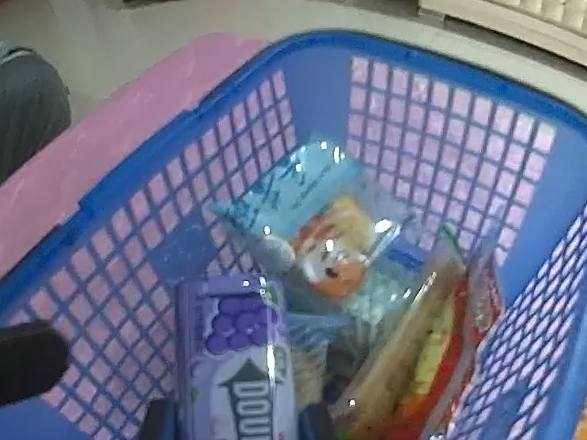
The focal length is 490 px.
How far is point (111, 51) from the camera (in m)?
1.451
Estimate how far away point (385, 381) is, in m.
0.205
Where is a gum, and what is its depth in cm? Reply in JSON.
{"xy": [239, 426], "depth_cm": 10.8}
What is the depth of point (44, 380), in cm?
10.3
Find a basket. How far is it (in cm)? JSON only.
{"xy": [512, 125], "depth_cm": 19.5}
